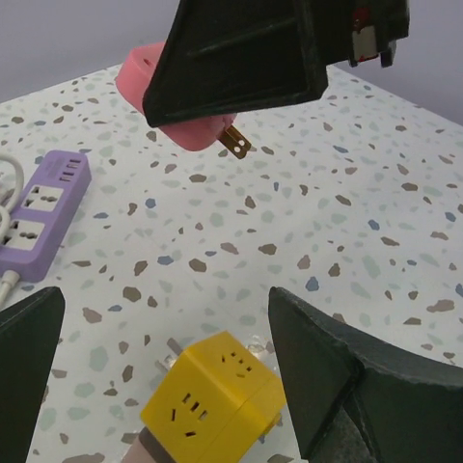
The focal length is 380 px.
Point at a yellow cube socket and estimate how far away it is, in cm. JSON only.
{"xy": [219, 399], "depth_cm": 19.9}
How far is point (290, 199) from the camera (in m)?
0.443
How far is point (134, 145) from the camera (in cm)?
49.3
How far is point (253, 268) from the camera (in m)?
0.375
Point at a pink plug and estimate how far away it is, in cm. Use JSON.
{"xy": [200, 134], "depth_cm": 17.6}
